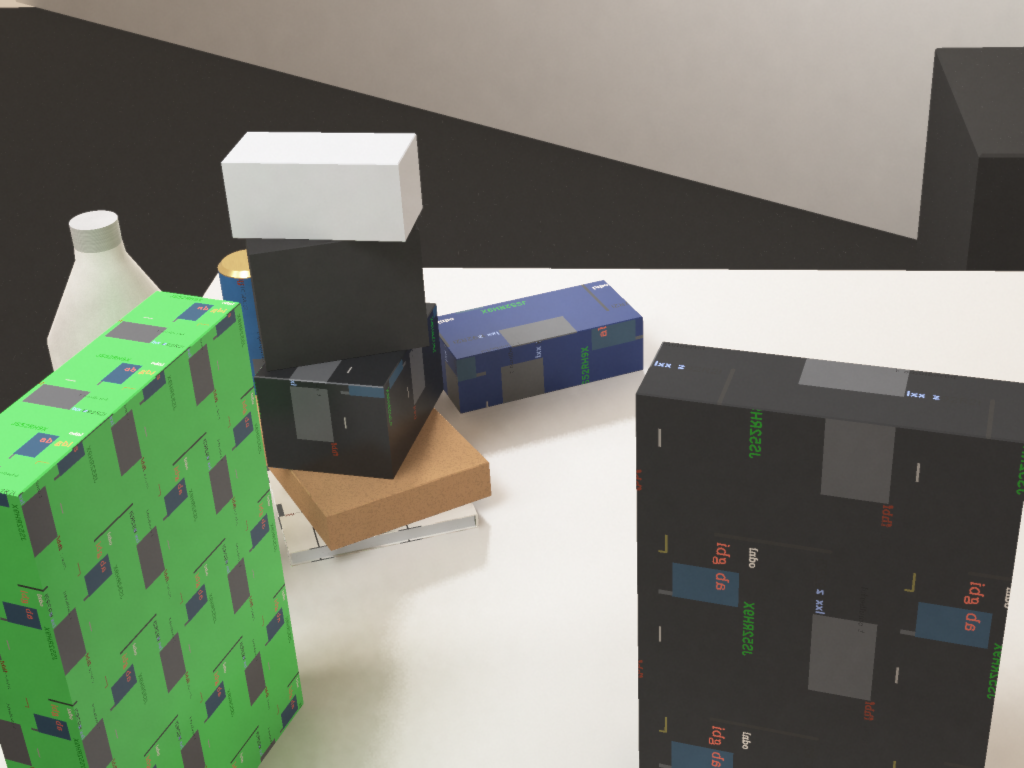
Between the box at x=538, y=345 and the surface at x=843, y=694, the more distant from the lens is the box at x=538, y=345.
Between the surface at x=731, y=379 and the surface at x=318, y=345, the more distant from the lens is the surface at x=318, y=345.
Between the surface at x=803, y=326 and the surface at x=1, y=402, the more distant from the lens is the surface at x=1, y=402.
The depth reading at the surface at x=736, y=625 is 82.4 centimetres.
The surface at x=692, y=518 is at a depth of 79.8 centimetres.
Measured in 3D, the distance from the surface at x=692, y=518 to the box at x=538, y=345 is 53.5 centimetres.
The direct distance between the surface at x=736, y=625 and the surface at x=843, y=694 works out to 7.0 centimetres.
